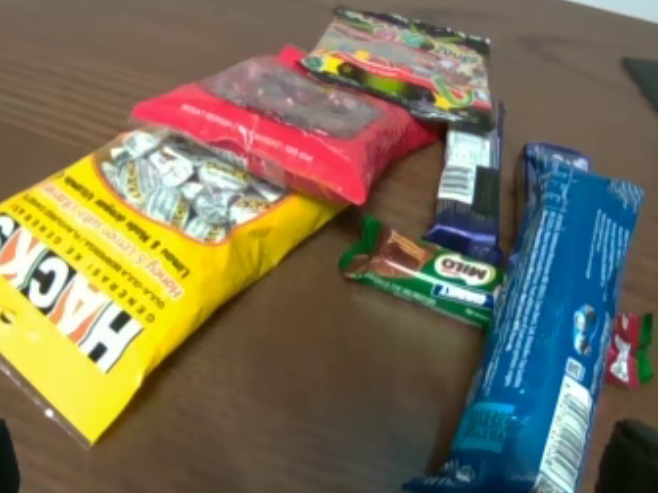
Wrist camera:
viewer distance to the spot at (161,218) = 10.3 in
depth at the spot at (555,83) = 18.0 in
farther of the spot at (488,20) and the spot at (369,24) = the spot at (488,20)
lens-to-spot at (183,55) distance = 15.9 in
